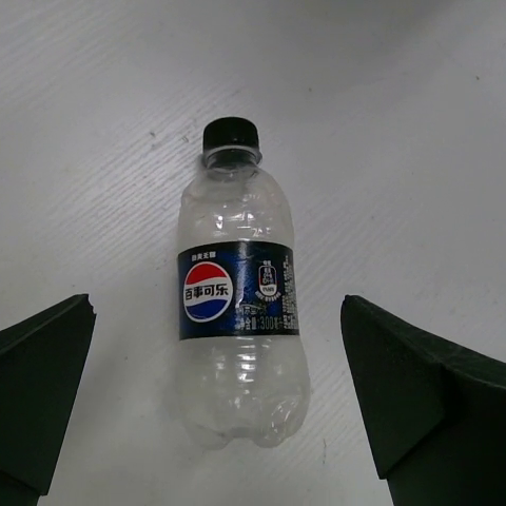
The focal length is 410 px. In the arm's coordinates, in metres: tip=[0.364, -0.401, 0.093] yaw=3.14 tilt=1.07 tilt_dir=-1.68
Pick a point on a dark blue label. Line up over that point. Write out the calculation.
Dark blue label: pixel (236, 285)
Spot straight below the gripper: (207, 307)
Offset right in the picture ≈ 0.012 m
Offset up in the picture ≈ 0.009 m
Picture right, in the arm's axes = (cos(yaw), sin(yaw)) = (cos(3.14), sin(3.14)) = (-1.000, 0.002)
Picture up, in the arm's axes = (-sin(yaw), cos(yaw)) = (-0.002, -1.000)
Move = offset right × picture right + offset up × picture up = 0.012 × (-1.000, 0.002) + 0.009 × (-0.002, -1.000) = (-0.012, -0.009) m
Target = tip + move = (0.364, -0.401) + (-0.012, -0.009) = (0.352, -0.410) m
Distance to move = √((-0.012)² + (-0.009)²) = 0.015 m
Already lined up (within 0.02 m)? 0.015 < 0.02, so yes
